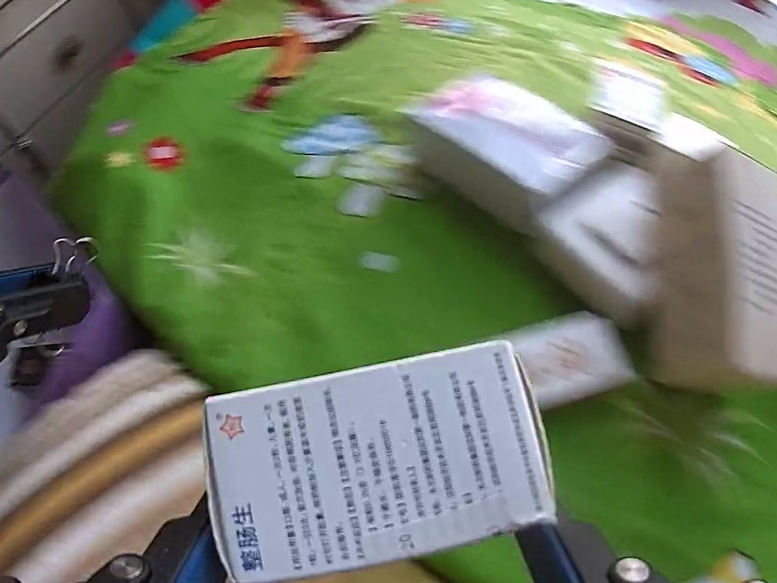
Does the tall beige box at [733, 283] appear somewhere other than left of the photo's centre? yes
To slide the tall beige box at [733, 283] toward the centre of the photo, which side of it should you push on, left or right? right
